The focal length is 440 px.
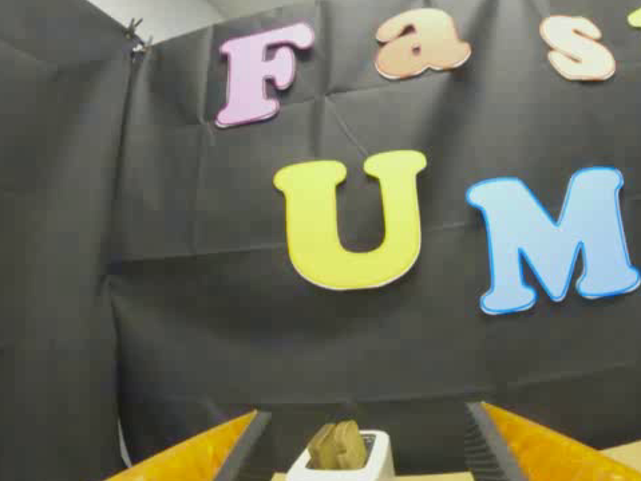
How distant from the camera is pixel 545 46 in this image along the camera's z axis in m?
0.827

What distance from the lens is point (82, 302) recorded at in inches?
38.50

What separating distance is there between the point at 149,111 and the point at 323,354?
3.111 feet

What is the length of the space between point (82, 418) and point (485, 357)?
3.169 feet

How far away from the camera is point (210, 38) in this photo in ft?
3.858

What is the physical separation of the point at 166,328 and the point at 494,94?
1.001 metres

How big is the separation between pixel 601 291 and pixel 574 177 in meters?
0.269

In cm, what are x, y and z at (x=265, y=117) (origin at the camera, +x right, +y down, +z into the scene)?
(-14.4, -35.4, 104.1)

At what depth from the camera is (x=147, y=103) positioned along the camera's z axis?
1201 mm

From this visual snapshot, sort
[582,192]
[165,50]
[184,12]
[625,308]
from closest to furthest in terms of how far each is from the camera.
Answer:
[625,308] < [582,192] < [165,50] < [184,12]

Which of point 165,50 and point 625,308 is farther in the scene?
point 165,50

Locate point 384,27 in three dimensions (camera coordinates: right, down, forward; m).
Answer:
(0.157, -0.632, 0.979)

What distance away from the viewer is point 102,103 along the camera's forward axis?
112.9 centimetres

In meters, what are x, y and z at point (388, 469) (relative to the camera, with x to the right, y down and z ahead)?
(0.100, 0.415, 0.583)

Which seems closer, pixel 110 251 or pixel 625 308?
pixel 625 308

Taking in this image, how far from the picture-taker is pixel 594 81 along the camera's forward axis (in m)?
0.763

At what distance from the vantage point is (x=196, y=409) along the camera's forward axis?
93.4cm

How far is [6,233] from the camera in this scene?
0.800 metres

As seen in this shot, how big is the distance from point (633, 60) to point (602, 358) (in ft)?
2.574

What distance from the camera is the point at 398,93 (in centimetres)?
93.3

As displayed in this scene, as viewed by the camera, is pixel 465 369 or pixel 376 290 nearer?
pixel 465 369

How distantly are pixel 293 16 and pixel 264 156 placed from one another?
52.7 cm

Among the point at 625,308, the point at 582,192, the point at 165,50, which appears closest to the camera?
the point at 625,308
